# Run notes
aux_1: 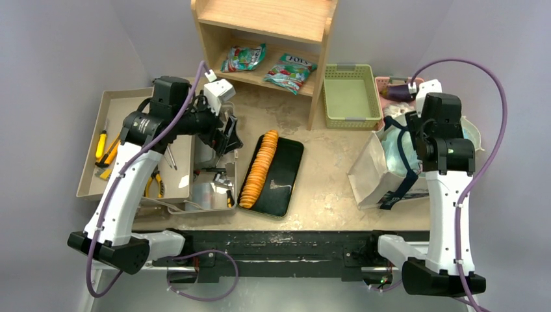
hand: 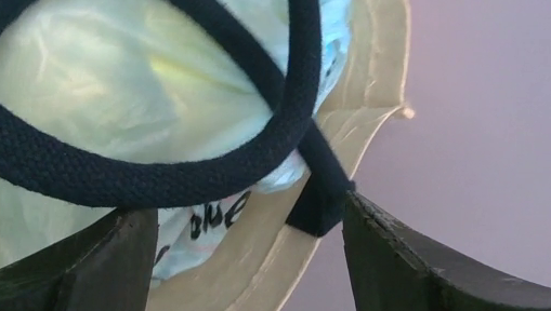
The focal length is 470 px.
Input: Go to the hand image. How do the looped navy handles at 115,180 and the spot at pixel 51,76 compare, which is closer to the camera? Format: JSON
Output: {"estimate": "looped navy handles at 115,180"}
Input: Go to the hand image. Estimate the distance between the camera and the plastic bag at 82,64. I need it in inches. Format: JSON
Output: {"estimate_in": 6.2}
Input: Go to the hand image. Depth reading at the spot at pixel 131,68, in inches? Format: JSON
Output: {"estimate_in": 6.6}
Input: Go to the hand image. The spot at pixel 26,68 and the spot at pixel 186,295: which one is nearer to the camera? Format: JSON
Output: {"estimate": "spot at pixel 26,68"}
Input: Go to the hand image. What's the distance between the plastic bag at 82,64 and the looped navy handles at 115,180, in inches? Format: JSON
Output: {"estimate_in": 2.4}
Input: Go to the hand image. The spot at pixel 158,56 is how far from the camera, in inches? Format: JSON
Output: {"estimate_in": 6.8}
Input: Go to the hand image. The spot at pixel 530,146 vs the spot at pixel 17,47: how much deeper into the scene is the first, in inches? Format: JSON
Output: {"estimate_in": 4.6}
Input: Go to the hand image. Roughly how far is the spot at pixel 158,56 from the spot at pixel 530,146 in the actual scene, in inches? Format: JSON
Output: {"estimate_in": 8.1}
